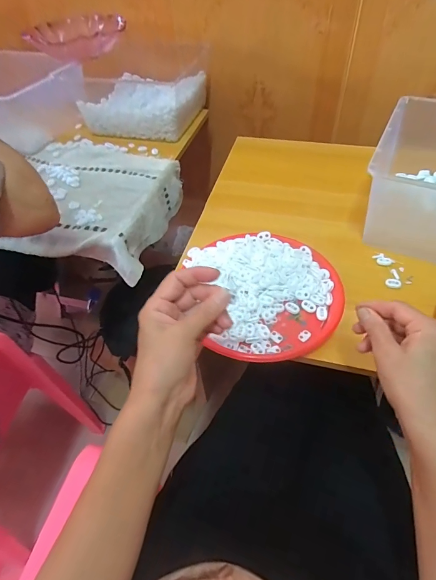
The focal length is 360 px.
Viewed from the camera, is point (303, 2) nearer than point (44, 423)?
Yes

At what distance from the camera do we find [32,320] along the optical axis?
72.1 cm

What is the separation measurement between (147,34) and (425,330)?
0.973 metres

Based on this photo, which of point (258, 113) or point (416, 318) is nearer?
point (416, 318)

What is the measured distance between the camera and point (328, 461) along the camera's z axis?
455 mm

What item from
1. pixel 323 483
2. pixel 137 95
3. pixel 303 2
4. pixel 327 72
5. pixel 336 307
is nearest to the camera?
pixel 323 483

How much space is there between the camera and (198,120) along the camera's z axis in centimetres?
91.1

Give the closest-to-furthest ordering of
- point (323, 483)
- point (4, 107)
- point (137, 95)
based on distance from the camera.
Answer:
point (323, 483), point (4, 107), point (137, 95)

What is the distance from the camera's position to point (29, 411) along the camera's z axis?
1.046 meters

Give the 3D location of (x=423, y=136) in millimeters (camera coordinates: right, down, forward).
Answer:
(389, -291, 673)

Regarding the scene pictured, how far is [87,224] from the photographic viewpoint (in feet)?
2.181

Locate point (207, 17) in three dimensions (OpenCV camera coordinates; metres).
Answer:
(-0.026, -0.657, 0.858)

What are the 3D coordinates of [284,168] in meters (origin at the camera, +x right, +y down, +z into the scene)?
(0.135, -0.247, 0.722)

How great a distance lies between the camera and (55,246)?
670 millimetres

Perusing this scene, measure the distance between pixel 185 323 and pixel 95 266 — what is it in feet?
3.415

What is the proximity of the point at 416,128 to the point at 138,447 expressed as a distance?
0.717 meters

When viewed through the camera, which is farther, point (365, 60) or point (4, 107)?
point (365, 60)

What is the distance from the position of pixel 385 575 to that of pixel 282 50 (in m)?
1.009

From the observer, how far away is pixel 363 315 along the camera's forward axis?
366 millimetres

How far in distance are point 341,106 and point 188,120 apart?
402 mm

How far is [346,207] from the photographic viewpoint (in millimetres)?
669

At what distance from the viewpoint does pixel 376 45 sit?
0.808 meters

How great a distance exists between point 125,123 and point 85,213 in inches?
11.76
